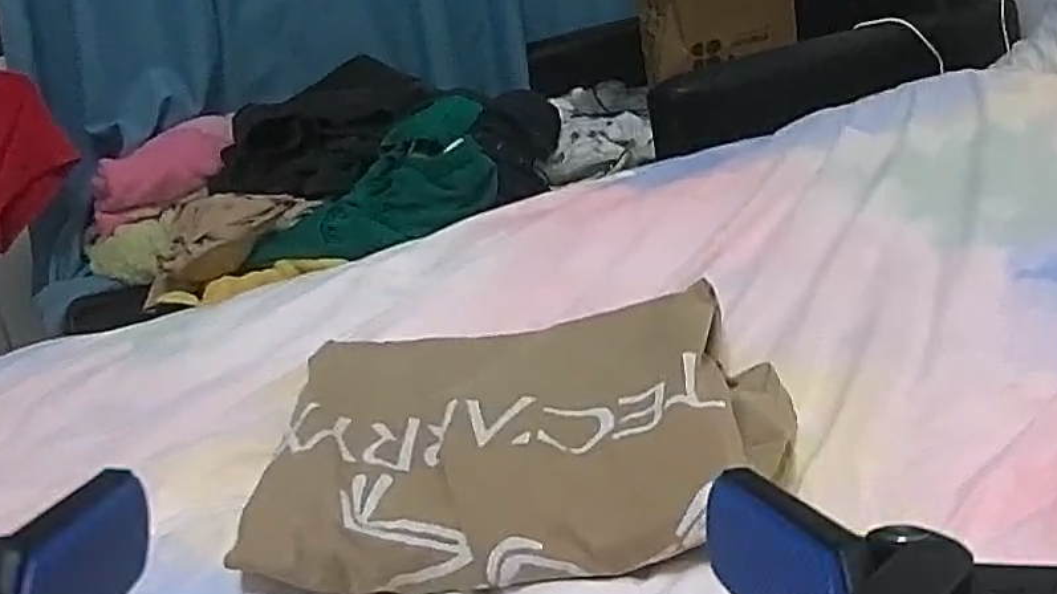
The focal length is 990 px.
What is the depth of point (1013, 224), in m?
0.602
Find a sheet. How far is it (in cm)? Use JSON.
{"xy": [1035, 308], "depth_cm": 50.1}
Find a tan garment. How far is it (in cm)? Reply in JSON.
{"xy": [562, 452], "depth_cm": 44.9}
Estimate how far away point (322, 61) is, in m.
1.794
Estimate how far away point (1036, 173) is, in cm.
66.0
